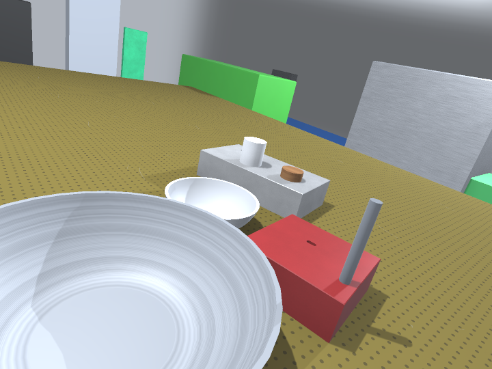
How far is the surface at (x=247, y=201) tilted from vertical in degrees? about 24 degrees
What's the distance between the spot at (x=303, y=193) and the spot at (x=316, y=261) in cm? about 12.5 cm
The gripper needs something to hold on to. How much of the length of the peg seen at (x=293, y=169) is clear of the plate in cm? about 1.1 cm
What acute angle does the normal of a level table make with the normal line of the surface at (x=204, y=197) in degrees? about 49 degrees
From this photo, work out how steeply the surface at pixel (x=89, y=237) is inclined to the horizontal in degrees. about 50 degrees
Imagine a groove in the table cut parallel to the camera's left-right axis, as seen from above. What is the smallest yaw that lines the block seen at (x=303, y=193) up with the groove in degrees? about 35 degrees
